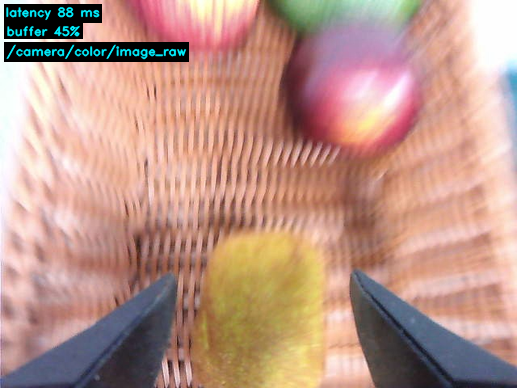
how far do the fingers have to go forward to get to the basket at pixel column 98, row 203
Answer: Around 4.6 centimeters.
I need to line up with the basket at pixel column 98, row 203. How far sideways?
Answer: Left: 7.4 centimeters.
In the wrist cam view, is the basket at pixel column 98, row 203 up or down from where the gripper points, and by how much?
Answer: Up: 1.0 centimeters.
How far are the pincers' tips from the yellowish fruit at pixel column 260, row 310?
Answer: Around 2.2 centimeters.
